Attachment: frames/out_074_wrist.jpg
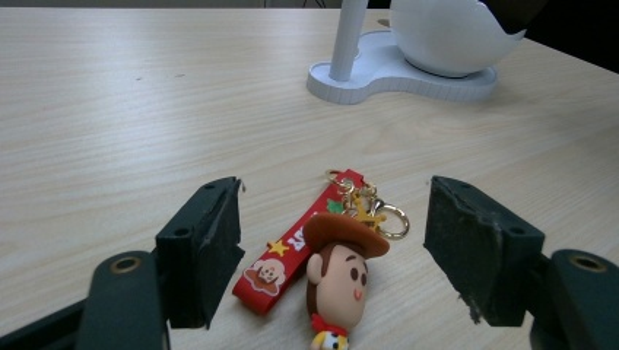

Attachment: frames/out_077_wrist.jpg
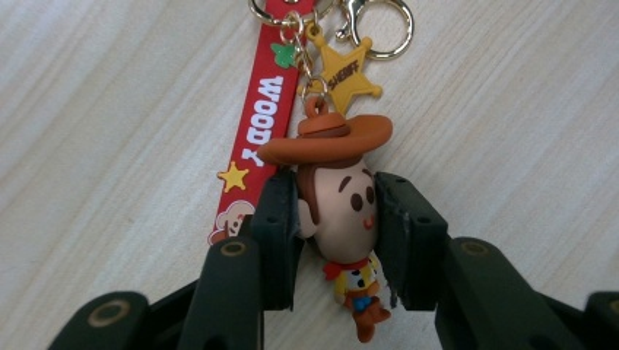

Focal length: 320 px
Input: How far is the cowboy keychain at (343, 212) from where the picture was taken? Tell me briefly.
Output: The cowboy keychain at (343, 212) sits 7.4 centimetres from the camera.
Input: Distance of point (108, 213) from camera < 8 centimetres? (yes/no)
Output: no
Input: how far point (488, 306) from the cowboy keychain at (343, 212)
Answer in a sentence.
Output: The real-world distance between point (488, 306) and the cowboy keychain at (343, 212) is approximately 3.4 centimetres.
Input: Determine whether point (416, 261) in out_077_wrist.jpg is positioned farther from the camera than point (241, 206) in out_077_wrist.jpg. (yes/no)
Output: no
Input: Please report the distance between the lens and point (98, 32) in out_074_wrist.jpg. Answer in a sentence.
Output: Looking through the camera, point (98, 32) in out_074_wrist.jpg is about 32.0 centimetres away.
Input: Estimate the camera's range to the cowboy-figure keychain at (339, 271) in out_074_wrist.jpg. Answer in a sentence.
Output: The depth of the cowboy-figure keychain at (339, 271) in out_074_wrist.jpg is 12.2 centimetres.
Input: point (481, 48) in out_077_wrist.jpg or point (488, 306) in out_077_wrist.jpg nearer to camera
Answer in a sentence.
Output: Between point (488, 306) in out_077_wrist.jpg and point (481, 48) in out_077_wrist.jpg, the nearer to the camera turns out to be point (488, 306) in out_077_wrist.jpg.
